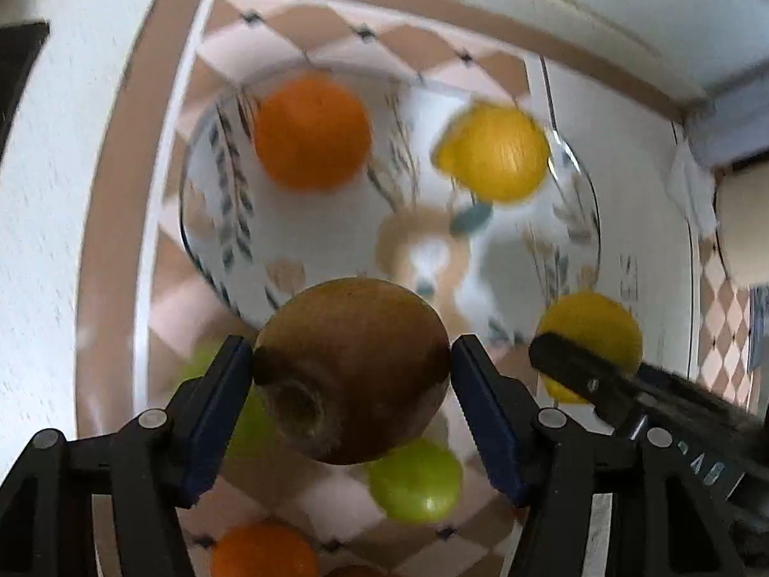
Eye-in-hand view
Starting your eye at the yellow lemon in the image and moving it to the orange at (x=311, y=132), does your gaze move left or right?
Answer:
Left.
Which way should the wrist shift in the image, left or right, to go from hovering above the brown kiwi to hovering above the yellow lemon?
Answer:
Right.
If this were one lens of a stereo pair, which would show the larger disparity between left and right images: the brown kiwi or the green fruit at (x=415, y=481)?
Answer:
The brown kiwi.
For a time-of-flight sensor at the lens, would the orange at (x=311, y=132) or the brown kiwi return its echo earlier? Answer the orange at (x=311, y=132) or the brown kiwi.
Answer:
The brown kiwi.
